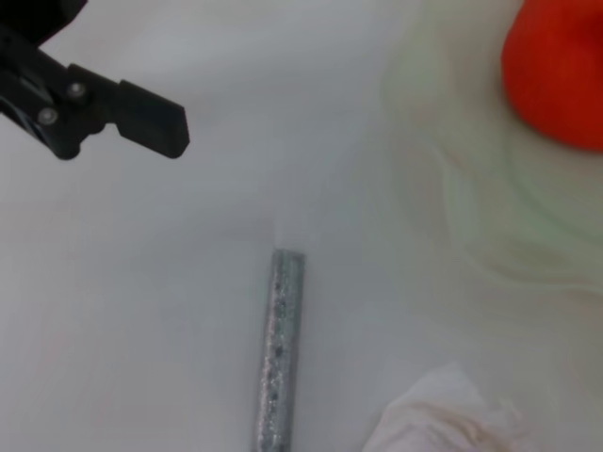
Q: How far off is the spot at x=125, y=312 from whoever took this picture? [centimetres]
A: 22.7 centimetres
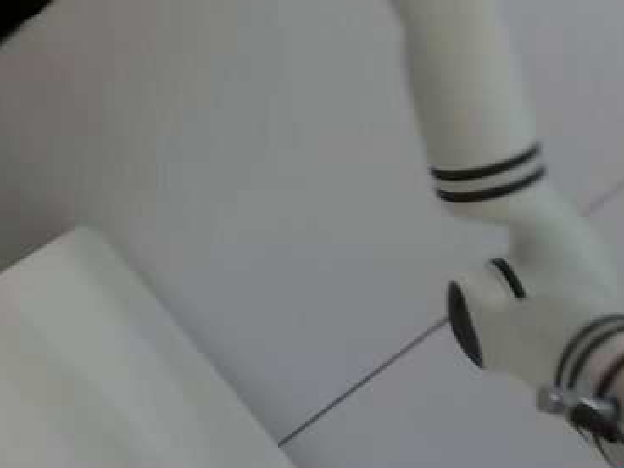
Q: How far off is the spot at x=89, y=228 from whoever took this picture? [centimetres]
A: 74.9 centimetres
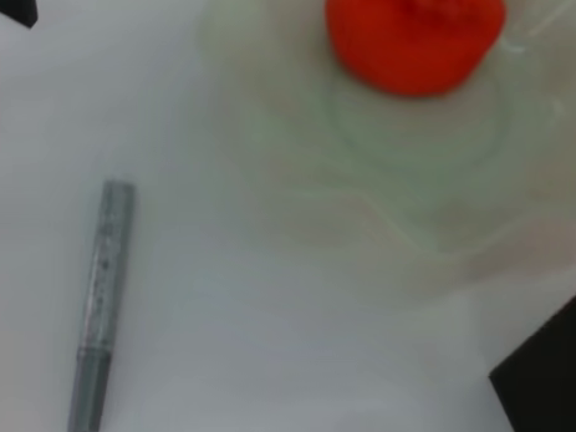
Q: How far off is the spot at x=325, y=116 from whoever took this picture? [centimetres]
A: 36.5 centimetres
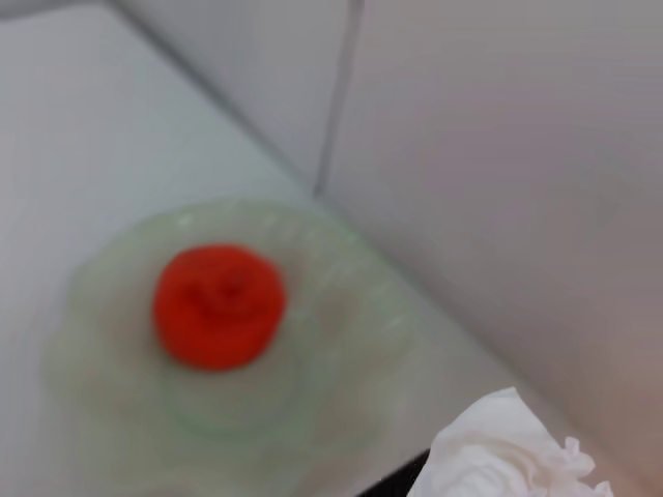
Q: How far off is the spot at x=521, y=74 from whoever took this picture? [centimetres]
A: 34.1 centimetres
